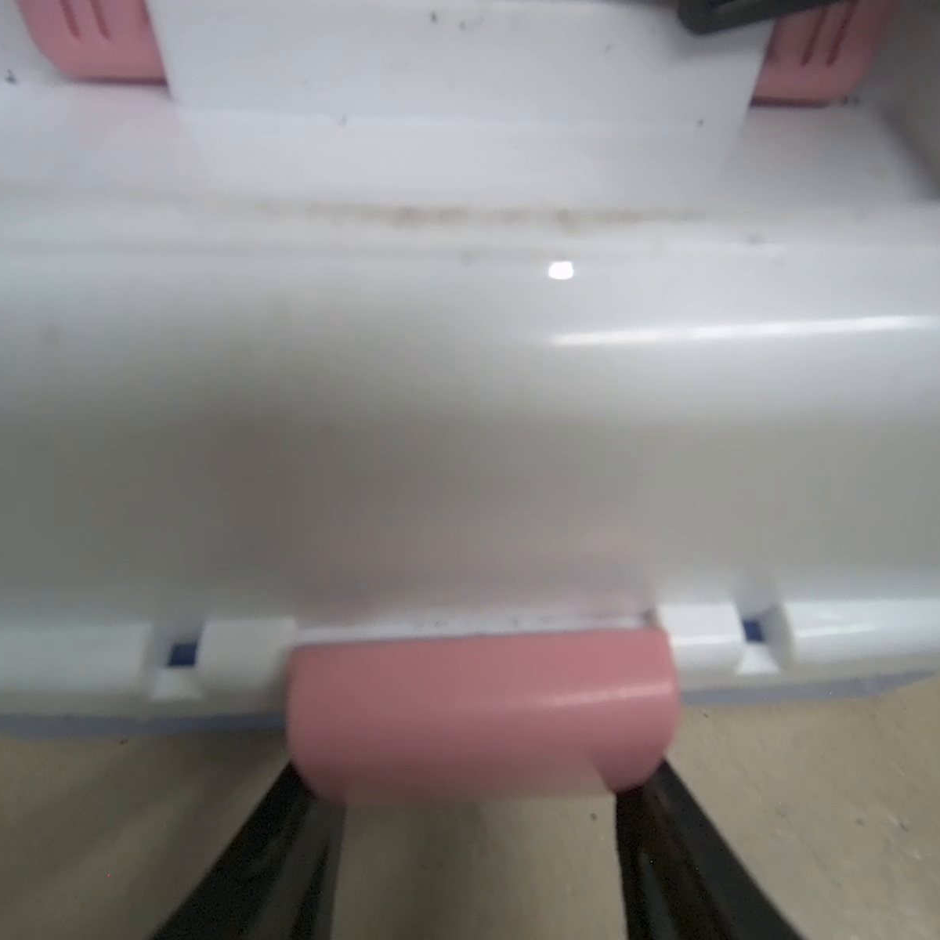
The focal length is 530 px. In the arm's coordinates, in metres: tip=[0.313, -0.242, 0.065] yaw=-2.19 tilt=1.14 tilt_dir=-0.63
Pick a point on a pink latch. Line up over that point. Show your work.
Pink latch: at (479, 715)
Where the gripper would land: (471, 758)
Error right in the picture ≈ 0.000 m
Error up in the picture ≈ -0.002 m
Picture right, in the arm's axes = (cos(yaw), sin(yaw)) = (cos(-2.19), sin(-2.19)) = (-0.580, -0.814)
Picture up, in the arm's axes = (-sin(yaw), cos(yaw)) = (0.814, -0.580)
Move = error right · picture right + error up · picture up = 0.000 · (-0.580, -0.814) + (-0.002) · (0.814, -0.580) = (-0.002, 0.001) m
Target = tip + move = (0.313, -0.242) + (-0.002, 0.001) = (0.311, -0.241) m
Length of the move = √((-0.002)² + 0.001²) = 0.002 m
Lined up already (within 0.02 m)? 0.002 < 0.02, so yes
